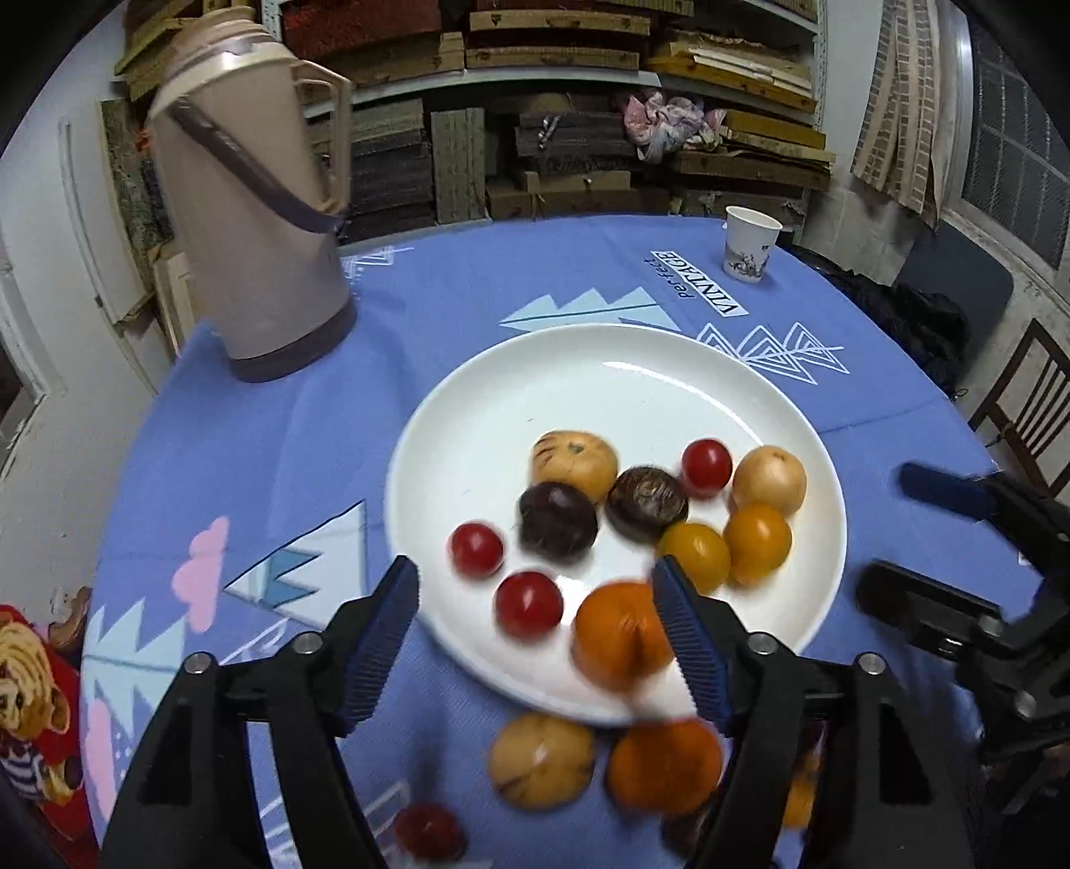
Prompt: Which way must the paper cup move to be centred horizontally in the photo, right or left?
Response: left

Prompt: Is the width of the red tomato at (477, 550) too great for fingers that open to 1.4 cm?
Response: yes

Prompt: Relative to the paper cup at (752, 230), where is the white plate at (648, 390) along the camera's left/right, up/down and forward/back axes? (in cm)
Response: left: 17.1 / down: 21.4 / back: 9.4

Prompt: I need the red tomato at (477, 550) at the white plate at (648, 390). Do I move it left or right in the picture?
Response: right

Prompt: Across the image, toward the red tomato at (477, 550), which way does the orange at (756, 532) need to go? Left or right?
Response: left

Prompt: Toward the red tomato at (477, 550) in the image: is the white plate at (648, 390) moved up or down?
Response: down

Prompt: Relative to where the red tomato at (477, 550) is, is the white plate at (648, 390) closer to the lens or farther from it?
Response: farther

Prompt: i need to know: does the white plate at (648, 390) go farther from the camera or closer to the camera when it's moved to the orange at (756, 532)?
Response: closer

